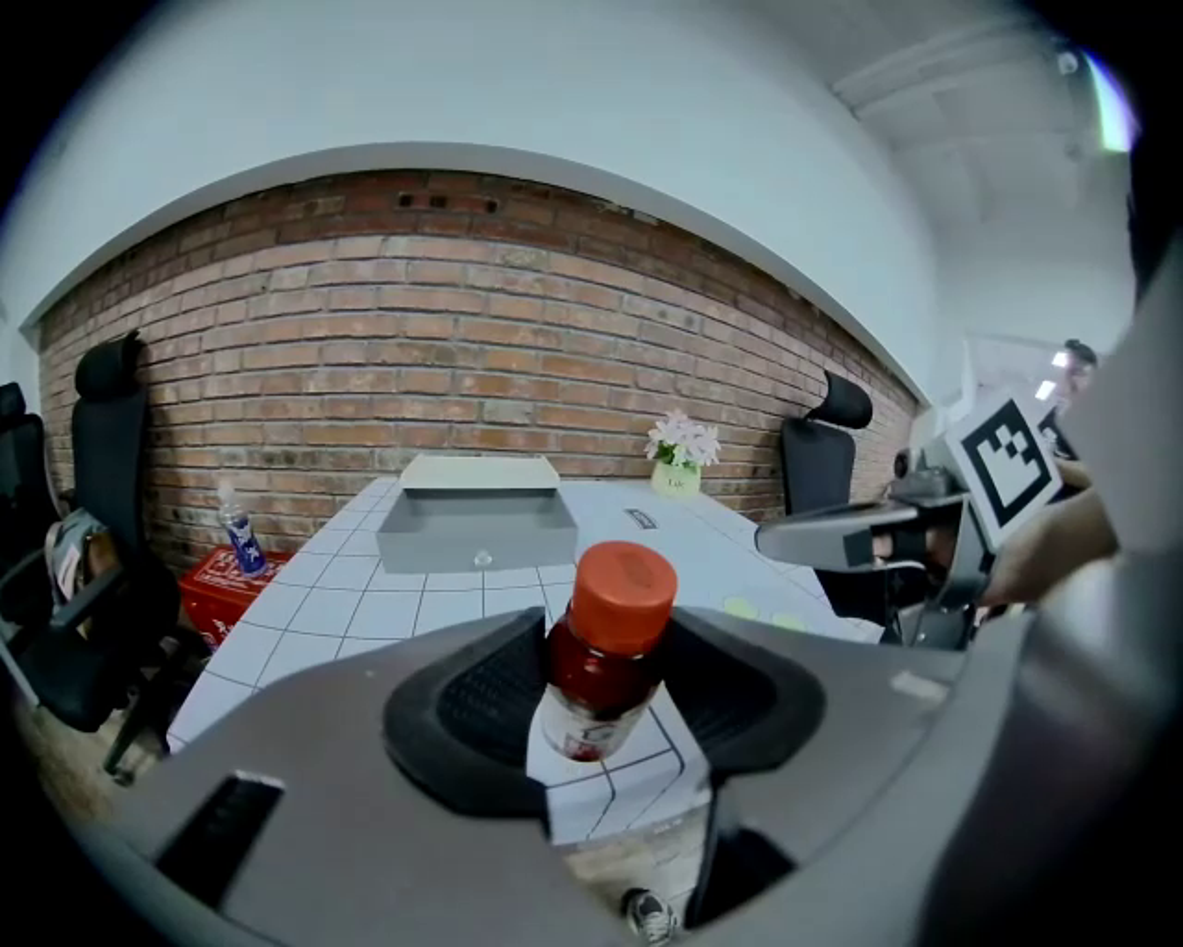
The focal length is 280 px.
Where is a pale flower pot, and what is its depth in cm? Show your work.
Position in the image: (671, 481)
Endpoints: (651, 476), (700, 486)
Apparent size = √((700 − 651)² + (486 − 476)²) = 50 px
Actual size ≈ 12.4 cm
Distance = focal length × actual size / apparent size = 280 × 12.4 / 50 = 69.4 cm
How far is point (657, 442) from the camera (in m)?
0.649
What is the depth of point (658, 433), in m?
0.603
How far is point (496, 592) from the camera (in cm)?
29.2
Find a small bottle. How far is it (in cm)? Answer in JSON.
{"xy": [601, 663], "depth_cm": 7.6}
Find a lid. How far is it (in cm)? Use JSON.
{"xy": [625, 587], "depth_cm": 7.4}
